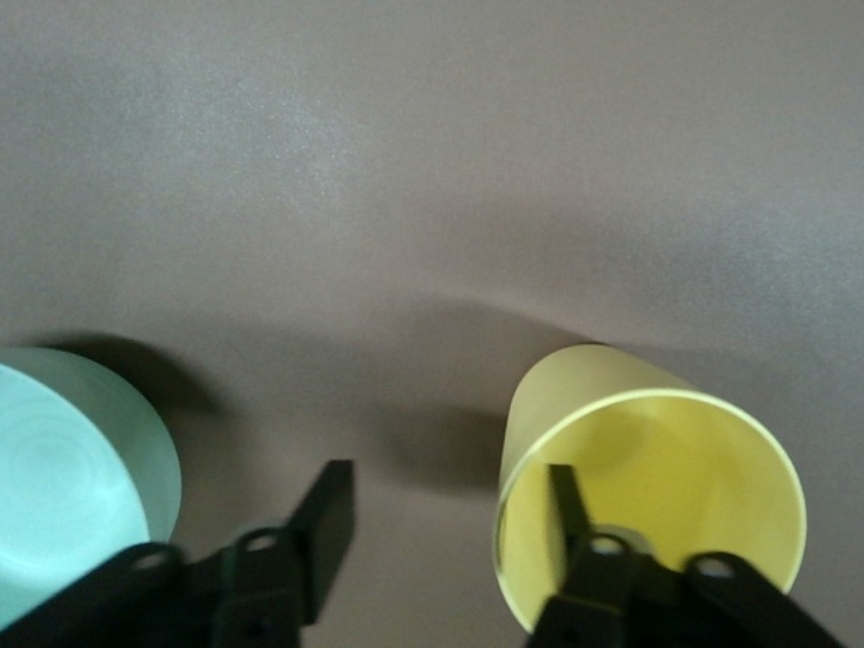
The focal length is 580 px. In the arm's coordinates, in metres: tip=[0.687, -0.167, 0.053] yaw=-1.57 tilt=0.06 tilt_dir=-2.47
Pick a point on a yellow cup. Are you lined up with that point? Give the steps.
Yellow cup: at (679, 468)
Where the gripper would land: (452, 438)
Offset right in the image: about 0.077 m
Offset up in the image: about -0.003 m
Image right, in the arm's axes = (cos(yaw), sin(yaw)) = (cos(-1.57), sin(-1.57)) = (0.001, -1.000)
Image up, in the arm's axes = (-sin(yaw), cos(yaw)) = (1.000, 0.001)
Move = offset right * image right + offset up * image up = 0.077 * (0.001, -1.000) + (-0.003) * (1.000, 0.001) = (-0.003, -0.077) m
New position = tip + move = (0.687, -0.167) + (-0.003, -0.077) = (0.684, -0.244) m
Distance to move = sqrt((-0.003)^2 + (-0.077)^2) = 0.077 m
Lined up (within 0.02 m)? 0.077 >= 0.02, so no
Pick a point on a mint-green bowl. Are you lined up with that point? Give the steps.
Mint-green bowl: at (87, 456)
Where the gripper would land: (452, 438)
Offset right in the image: about -0.137 m
Offset up in the image: about -0.003 m
Image right, in the arm's axes = (cos(yaw), sin(yaw)) = (cos(-1.57), sin(-1.57)) = (0.001, -1.000)
Image up, in the arm's axes = (-sin(yaw), cos(yaw)) = (1.000, 0.001)
Move = offset right * image right + offset up * image up = -0.137 * (0.001, -1.000) + (-0.003) * (1.000, 0.001) = (-0.003, 0.137) m
New position = tip + move = (0.687, -0.167) + (-0.003, 0.137) = (0.684, -0.030) m
Distance to move = sqrt((-0.003)^2 + 0.137^2) = 0.137 m
Lined up (within 0.02 m)? 0.137 >= 0.02, so no
